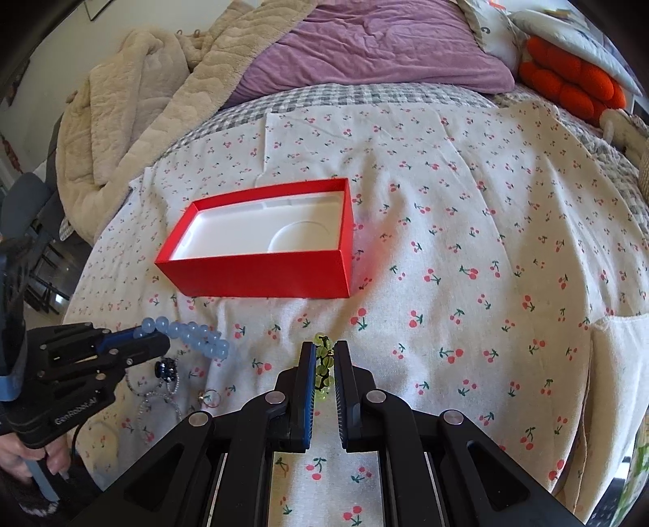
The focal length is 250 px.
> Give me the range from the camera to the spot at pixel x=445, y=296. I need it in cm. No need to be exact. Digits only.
19
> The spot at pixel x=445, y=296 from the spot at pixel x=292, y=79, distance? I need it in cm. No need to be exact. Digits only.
61
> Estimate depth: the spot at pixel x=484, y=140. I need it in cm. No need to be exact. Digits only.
28
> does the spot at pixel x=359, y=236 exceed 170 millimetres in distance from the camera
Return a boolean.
True
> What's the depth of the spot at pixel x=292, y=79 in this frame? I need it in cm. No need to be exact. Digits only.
46
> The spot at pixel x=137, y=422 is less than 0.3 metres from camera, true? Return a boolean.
True
